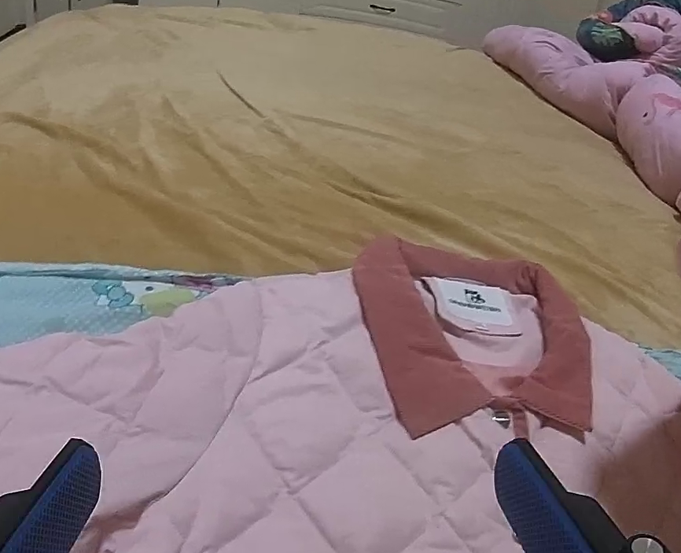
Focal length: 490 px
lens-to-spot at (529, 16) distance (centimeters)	216.8
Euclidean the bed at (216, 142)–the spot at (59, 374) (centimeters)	41.1
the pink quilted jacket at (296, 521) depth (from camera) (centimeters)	25.9
